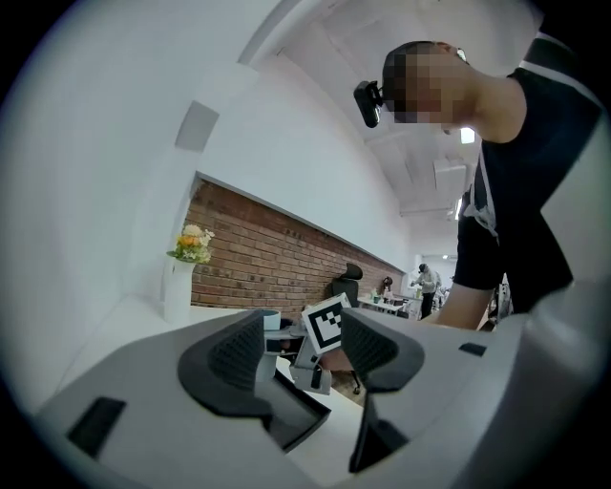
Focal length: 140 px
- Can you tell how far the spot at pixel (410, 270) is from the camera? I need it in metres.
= 3.881
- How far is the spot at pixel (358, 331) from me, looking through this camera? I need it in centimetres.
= 7.4
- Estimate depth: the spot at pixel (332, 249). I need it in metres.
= 1.563
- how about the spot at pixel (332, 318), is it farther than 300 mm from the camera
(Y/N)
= N
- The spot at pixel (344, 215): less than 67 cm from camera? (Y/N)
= N
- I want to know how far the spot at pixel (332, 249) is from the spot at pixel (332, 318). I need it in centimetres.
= 140.5
